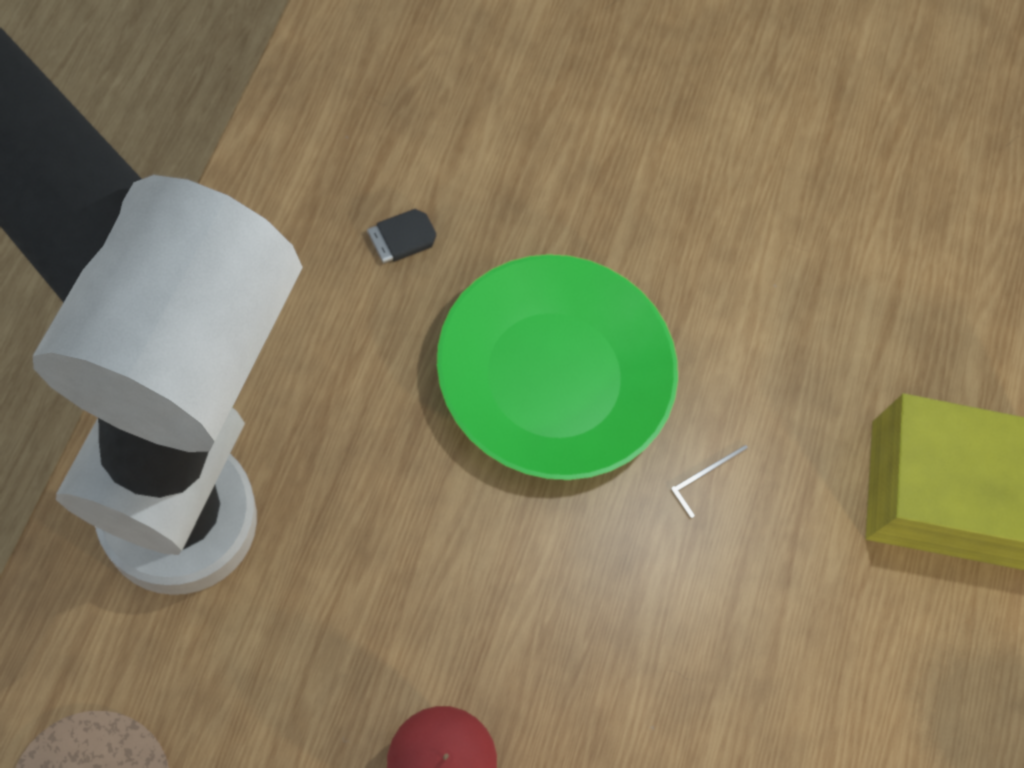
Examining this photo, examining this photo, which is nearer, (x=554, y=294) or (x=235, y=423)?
(x=235, y=423)

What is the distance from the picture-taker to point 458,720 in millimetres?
757

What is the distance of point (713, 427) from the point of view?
2.960 feet

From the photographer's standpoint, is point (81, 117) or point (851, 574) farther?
point (851, 574)

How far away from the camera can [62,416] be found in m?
1.78

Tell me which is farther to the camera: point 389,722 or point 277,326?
point 277,326

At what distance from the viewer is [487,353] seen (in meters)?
0.90

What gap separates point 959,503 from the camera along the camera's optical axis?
2.754 feet

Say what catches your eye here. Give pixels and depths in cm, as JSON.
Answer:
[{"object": "hex key", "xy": [701, 474], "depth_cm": 88.5}]

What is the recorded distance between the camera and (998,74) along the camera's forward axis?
1045mm

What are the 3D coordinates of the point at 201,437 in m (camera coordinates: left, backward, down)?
(0.118, -0.488, 0.020)

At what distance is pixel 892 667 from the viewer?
2.797 ft

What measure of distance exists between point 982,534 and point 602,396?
0.27 metres

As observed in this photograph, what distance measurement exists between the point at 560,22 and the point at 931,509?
0.47m

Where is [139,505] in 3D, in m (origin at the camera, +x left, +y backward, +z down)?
(0.195, -0.675, 0.064)

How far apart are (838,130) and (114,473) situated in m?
0.63

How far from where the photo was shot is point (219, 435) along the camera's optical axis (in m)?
0.71

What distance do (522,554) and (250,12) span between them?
4.790 ft
